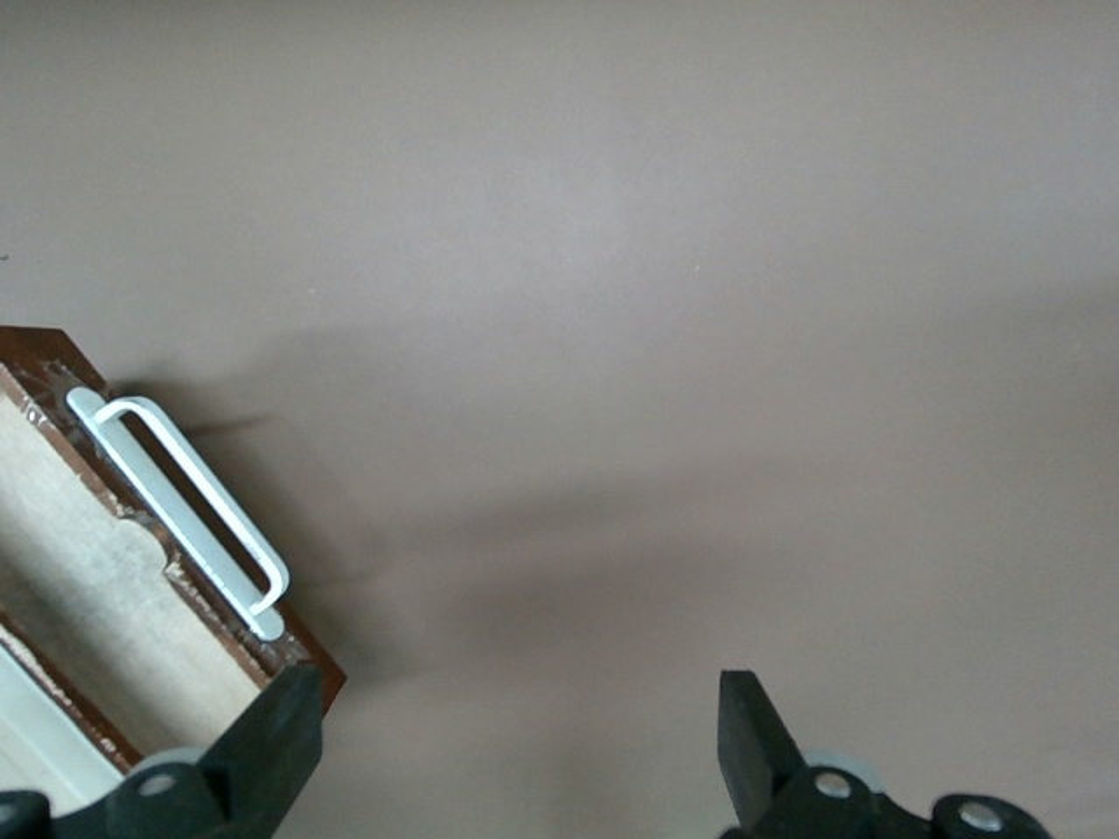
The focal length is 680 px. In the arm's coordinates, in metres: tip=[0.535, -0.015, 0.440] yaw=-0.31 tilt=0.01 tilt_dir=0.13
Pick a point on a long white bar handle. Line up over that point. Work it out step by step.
Long white bar handle: pixel (98, 415)
Where the gripper would land: (544, 404)
Gap right in the image ≈ -0.287 m
Gap up in the image ≈ 0.020 m
Image right, in the arm's axes = (cos(yaw), sin(yaw)) = (cos(-0.31), sin(-0.31)) = (0.952, -0.305)
Image up, in the arm's axes = (-sin(yaw), cos(yaw)) = (0.305, 0.952)
Move = gap right × image right + gap up × image up = -0.287 × (0.952, -0.305) + 0.020 × (0.305, 0.952) = (-0.267, 0.107) m
New position = tip + move = (0.535, -0.015) + (-0.267, 0.107) = (0.268, 0.092) m
Distance to move = √((-0.267)² + 0.107²) = 0.288 m
Lined up before the move (within 0.02 m)? 0.288 ≥ 0.02, so no
